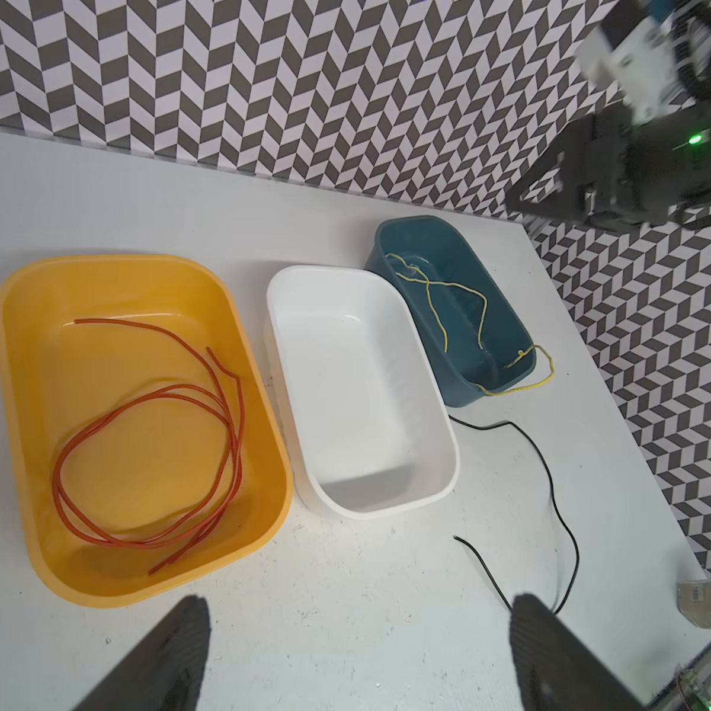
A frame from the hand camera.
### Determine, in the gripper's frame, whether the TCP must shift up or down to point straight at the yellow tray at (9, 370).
down

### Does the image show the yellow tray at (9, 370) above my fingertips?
Yep

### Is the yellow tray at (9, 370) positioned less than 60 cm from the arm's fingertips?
Yep

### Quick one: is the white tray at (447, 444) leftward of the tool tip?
Nope

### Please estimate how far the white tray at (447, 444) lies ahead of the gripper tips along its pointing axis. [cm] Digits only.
29.4

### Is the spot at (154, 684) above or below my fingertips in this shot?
Below

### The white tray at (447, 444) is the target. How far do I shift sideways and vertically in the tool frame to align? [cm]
10.8 right, 15.5 down

